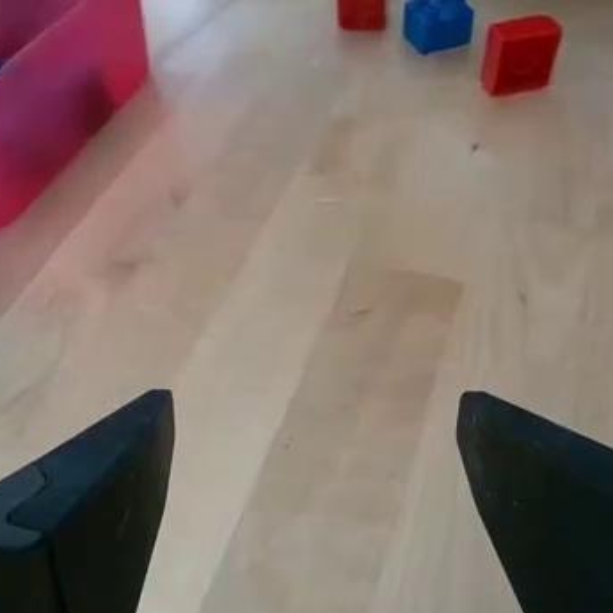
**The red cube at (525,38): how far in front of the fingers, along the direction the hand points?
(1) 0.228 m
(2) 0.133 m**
(1)

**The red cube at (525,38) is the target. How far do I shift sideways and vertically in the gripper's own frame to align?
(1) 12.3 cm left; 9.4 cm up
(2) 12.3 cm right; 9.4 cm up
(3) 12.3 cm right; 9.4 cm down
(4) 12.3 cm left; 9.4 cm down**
(2)

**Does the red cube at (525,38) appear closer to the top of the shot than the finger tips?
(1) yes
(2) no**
(1)

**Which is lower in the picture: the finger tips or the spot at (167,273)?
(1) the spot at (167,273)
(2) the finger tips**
(2)

